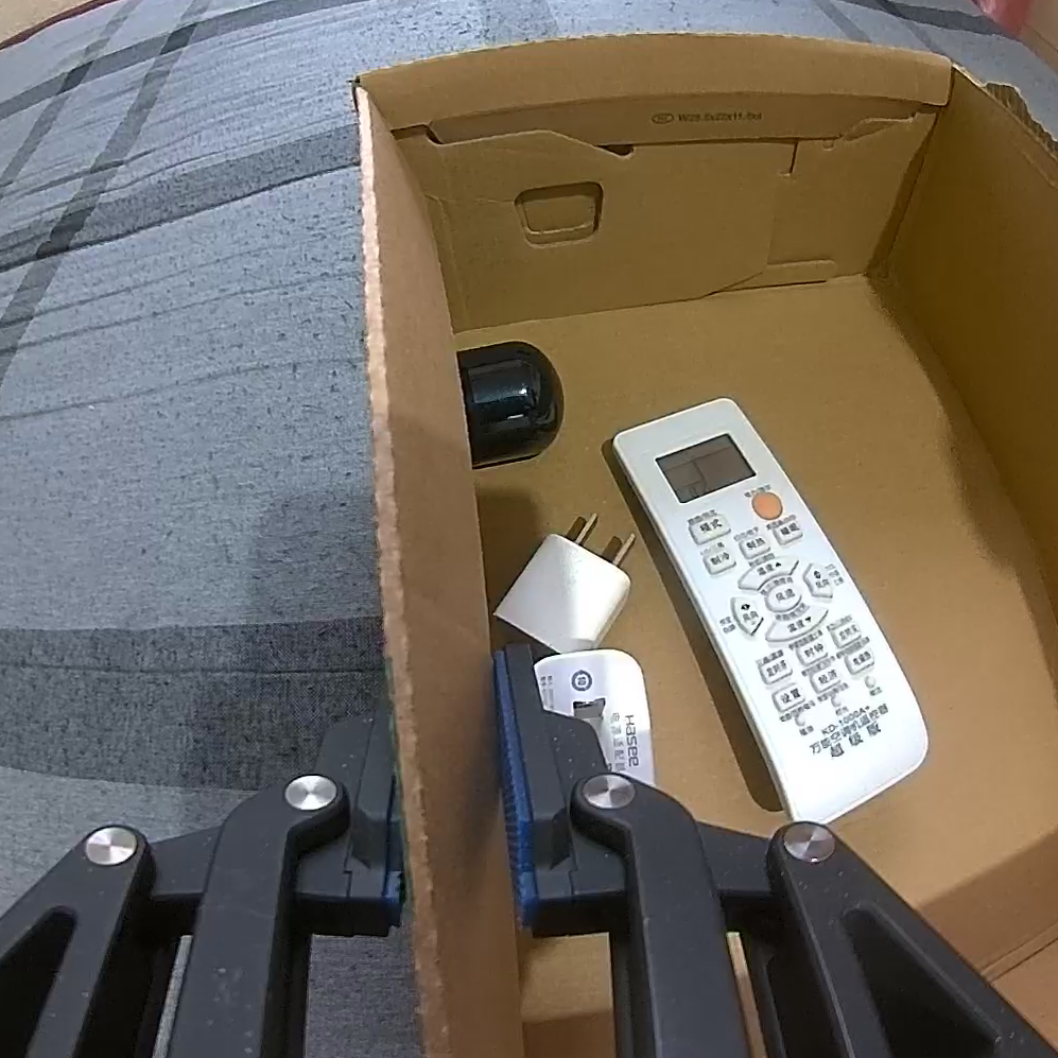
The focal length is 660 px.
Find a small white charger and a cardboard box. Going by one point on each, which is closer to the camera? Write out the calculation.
Small white charger: pixel (566, 596), depth ≈ 17.1 cm
Cardboard box: pixel (854, 242), depth ≈ 22.4 cm
Compare the depths: 17.1 < 22.4
Answer: small white charger
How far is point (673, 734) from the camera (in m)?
0.171
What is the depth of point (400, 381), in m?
0.113
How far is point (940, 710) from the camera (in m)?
0.157
